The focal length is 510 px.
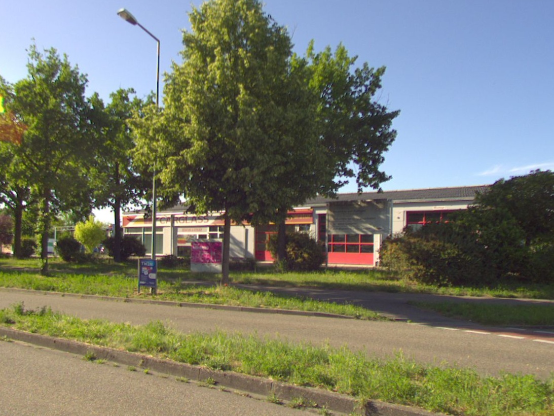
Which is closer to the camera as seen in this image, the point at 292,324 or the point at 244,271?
the point at 292,324

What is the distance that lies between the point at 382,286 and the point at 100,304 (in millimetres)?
10558

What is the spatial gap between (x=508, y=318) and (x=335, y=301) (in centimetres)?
510

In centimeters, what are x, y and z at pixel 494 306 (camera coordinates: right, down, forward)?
(603, 270, 1509)

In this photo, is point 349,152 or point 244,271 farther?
point 244,271

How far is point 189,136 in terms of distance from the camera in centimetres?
1345

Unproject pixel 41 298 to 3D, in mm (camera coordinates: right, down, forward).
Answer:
(-8060, 2993, 16292)

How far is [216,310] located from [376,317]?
4253mm

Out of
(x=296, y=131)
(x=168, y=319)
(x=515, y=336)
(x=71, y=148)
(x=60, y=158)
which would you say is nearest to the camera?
(x=515, y=336)

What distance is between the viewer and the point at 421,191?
40.3 meters

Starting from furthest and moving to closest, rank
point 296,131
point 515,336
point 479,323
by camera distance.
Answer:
point 296,131 > point 479,323 > point 515,336

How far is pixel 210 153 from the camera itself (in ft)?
46.4

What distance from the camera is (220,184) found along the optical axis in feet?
47.4

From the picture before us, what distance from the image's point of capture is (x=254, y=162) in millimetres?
13949

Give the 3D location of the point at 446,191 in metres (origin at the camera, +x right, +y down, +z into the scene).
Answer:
(11.69, -1.05, 37.62)

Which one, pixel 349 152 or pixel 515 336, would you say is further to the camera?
pixel 349 152

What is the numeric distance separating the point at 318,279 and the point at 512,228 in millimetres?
7533

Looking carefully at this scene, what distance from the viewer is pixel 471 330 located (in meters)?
11.6

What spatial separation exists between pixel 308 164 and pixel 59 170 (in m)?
12.3

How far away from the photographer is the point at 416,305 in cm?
1582

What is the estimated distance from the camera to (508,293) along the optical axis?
18.3m

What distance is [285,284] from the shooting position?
20.9 m

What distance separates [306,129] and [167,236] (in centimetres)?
3012
